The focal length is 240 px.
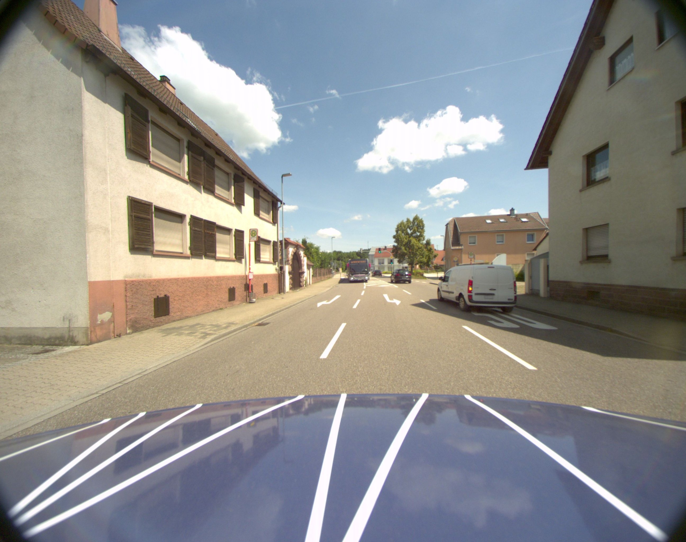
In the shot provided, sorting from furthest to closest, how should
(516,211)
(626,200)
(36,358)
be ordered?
(516,211)
(626,200)
(36,358)

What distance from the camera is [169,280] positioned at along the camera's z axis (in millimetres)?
7589

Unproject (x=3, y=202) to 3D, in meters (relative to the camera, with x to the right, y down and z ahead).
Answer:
(-7.62, -1.60, 5.38)

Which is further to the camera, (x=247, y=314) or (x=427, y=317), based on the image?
(x=247, y=314)

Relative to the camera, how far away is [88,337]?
5.36 m

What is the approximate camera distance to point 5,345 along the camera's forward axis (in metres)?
5.45

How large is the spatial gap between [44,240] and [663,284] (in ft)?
52.3

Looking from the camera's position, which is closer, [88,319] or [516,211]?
[88,319]

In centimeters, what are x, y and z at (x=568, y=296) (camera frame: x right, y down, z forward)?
(986, 98, 1062)

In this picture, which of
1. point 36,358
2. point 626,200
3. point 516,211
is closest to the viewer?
point 36,358

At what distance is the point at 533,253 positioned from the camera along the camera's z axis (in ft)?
109

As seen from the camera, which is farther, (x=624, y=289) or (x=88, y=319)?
(x=624, y=289)

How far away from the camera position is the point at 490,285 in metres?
7.74

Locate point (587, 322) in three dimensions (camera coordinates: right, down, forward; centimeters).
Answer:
(732, 146, 725)

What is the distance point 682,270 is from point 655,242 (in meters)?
1.06

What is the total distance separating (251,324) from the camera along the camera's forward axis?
807 cm

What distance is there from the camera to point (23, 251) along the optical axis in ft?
17.7

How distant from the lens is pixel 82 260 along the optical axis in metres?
5.30

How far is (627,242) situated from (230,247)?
1494 centimetres

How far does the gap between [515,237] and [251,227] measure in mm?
35316

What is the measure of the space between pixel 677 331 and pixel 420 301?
7849 mm

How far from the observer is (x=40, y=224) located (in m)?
5.33

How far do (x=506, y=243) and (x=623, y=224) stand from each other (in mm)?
29030
